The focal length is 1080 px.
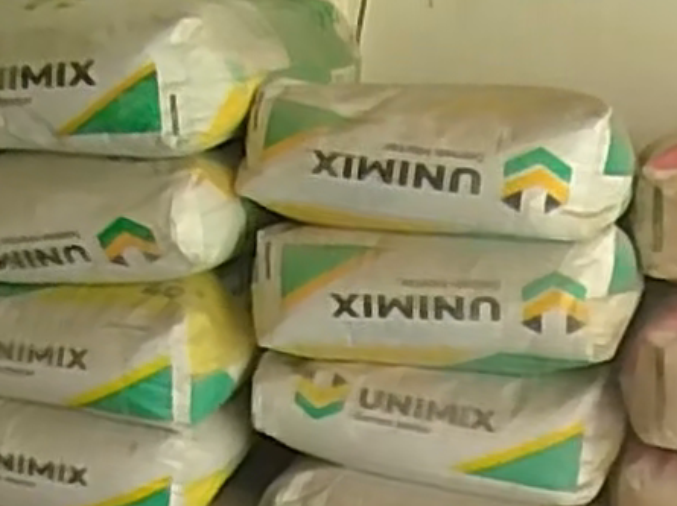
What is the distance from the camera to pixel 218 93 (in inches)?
38.64

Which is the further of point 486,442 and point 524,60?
point 524,60

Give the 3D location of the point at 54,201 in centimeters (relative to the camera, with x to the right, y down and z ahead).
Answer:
(-26.6, -4.9, 99.4)

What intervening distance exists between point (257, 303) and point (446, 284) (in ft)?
0.626

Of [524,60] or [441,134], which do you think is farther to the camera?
[524,60]

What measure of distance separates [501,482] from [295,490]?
201 mm

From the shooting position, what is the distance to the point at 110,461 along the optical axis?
105.2cm

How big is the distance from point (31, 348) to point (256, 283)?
0.232 meters

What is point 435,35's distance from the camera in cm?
147.0

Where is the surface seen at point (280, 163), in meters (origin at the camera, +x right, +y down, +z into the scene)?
(-0.054, -0.083, 1.007)

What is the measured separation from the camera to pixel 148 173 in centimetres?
98.8

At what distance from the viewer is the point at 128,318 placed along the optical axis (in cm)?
101.6

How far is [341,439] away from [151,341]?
209 millimetres

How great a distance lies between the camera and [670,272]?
39.46 inches

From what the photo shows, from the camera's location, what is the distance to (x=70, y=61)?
38.09 inches

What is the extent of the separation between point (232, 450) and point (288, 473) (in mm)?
63

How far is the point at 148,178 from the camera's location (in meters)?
0.988

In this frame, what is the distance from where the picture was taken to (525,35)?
4.947 ft

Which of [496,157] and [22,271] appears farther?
[22,271]

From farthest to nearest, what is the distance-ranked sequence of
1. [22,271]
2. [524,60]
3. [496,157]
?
[524,60] → [22,271] → [496,157]

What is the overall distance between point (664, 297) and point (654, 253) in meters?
0.069

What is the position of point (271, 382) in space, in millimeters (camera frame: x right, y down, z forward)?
(-67, 129, 1071)

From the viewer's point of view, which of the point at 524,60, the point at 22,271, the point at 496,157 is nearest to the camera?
the point at 496,157
